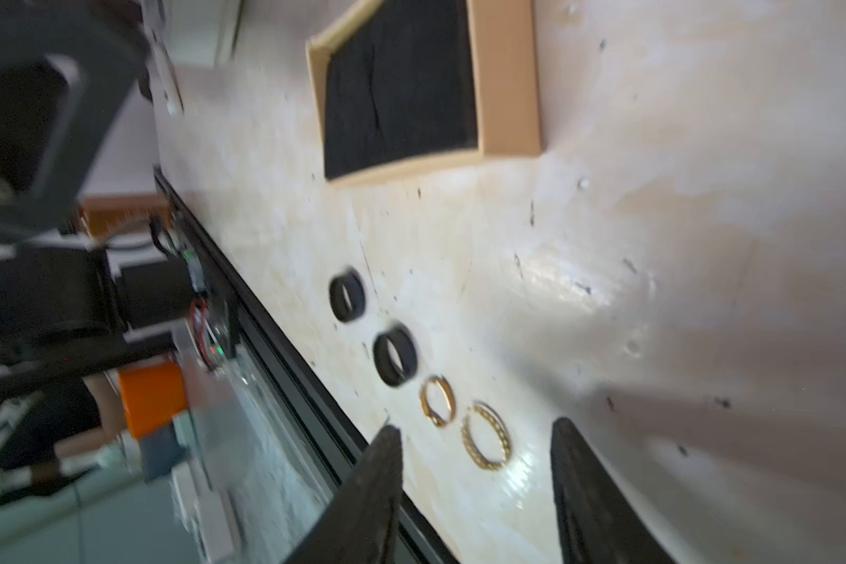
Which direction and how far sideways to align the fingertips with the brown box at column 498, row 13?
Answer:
Right: 0.4 cm.
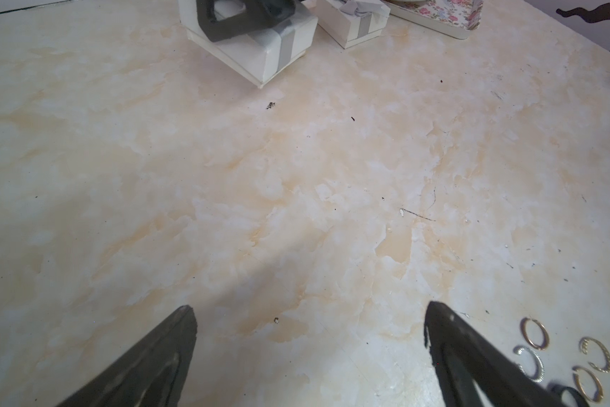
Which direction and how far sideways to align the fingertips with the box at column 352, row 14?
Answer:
Right: 5.8 cm.
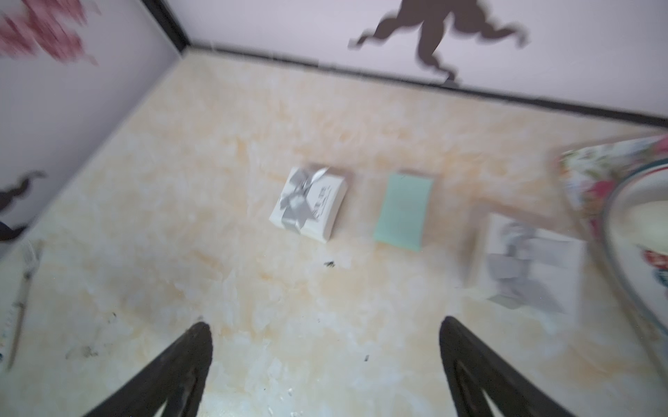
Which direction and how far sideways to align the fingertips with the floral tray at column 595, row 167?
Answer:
Right: 30.3 cm.
